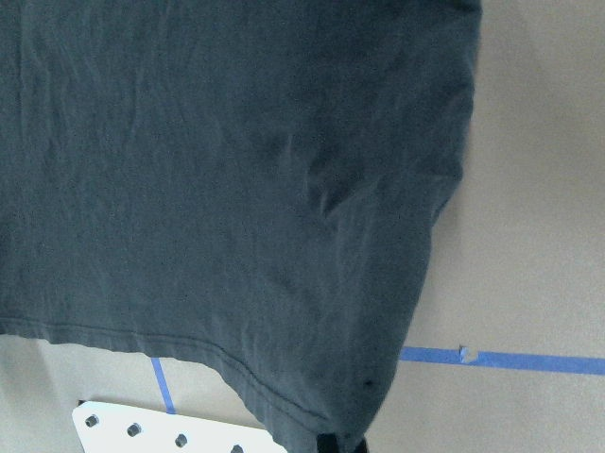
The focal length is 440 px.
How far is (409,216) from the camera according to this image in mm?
236

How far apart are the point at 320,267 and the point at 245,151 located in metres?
0.089

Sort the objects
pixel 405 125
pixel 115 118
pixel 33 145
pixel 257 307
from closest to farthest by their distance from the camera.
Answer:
pixel 405 125
pixel 257 307
pixel 115 118
pixel 33 145

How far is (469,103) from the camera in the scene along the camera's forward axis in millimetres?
220

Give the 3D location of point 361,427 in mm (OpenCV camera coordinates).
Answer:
(22, 78, 168)

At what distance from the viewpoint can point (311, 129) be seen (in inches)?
10.10

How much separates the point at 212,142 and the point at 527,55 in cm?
19.0

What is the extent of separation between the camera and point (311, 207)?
27.1cm

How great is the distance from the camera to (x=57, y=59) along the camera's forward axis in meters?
0.334

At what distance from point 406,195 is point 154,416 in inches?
12.44

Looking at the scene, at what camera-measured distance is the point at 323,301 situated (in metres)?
0.267

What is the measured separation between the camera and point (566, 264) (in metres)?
0.225

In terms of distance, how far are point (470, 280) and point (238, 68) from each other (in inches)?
7.35

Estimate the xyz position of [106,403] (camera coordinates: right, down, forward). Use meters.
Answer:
(-0.194, 0.176, 0.430)

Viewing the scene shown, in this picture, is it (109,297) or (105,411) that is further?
(105,411)

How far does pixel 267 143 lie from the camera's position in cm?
27.3

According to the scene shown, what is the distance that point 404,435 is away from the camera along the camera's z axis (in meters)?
0.298

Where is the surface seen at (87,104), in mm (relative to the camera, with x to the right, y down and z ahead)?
(-165, -93, 334)

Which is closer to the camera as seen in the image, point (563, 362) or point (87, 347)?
point (563, 362)

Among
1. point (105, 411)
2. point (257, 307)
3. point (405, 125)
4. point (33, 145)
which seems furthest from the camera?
point (105, 411)

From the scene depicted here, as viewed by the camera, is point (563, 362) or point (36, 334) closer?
point (563, 362)

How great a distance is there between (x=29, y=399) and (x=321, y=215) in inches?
17.84

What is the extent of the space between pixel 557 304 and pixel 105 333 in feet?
1.177
